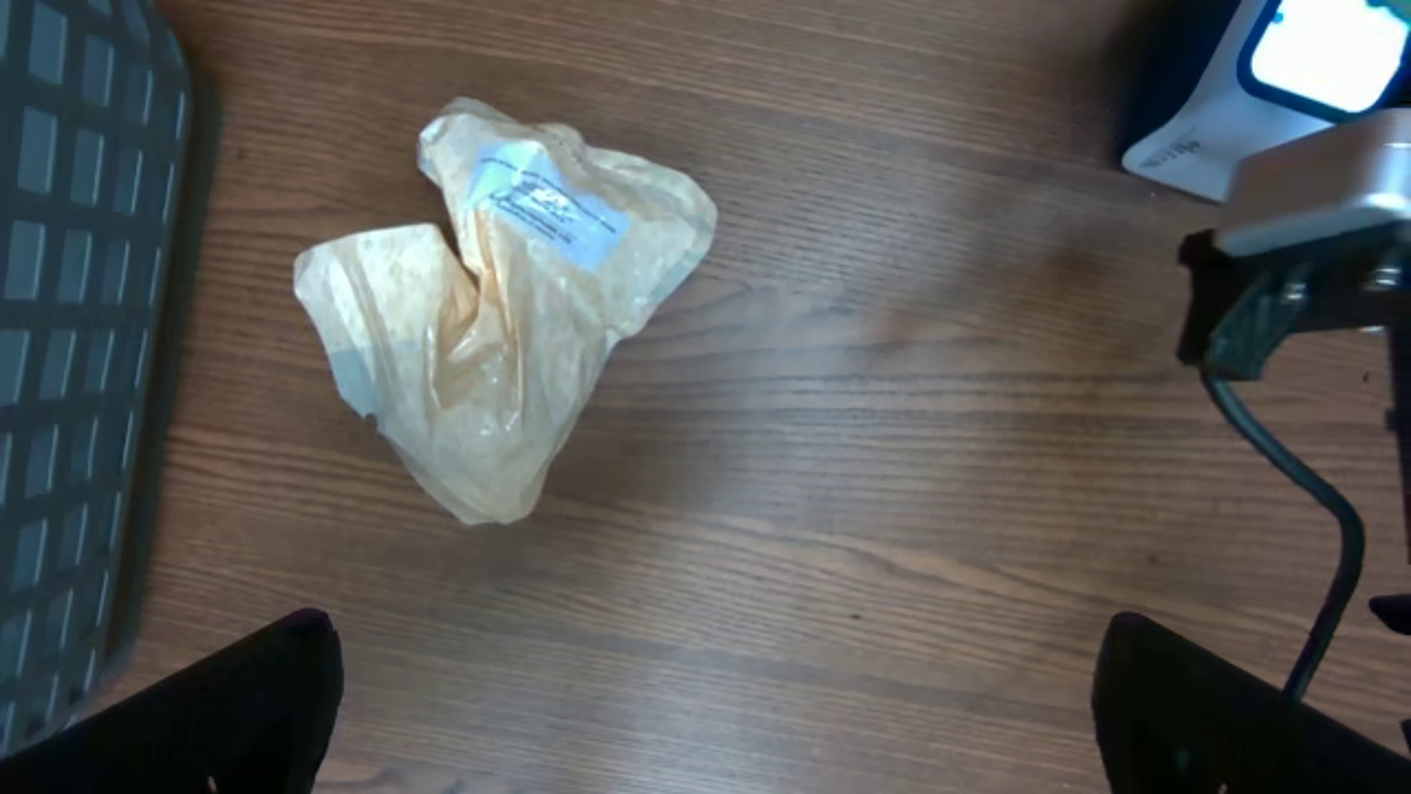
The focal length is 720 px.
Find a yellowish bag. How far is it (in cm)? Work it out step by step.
Position in the image: (472, 338)
Edges: (382, 431), (581, 139)
Apparent size = sqrt((581 - 382)^2 + (431 - 139)^2) = 353 px
Actual size: about 15.8 cm
Depth = focal length * actual size / apparent size = 720 * 15.8 / 353 = 32.2 cm
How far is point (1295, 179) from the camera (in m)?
0.174
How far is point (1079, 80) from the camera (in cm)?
37.2
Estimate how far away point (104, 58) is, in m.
0.266
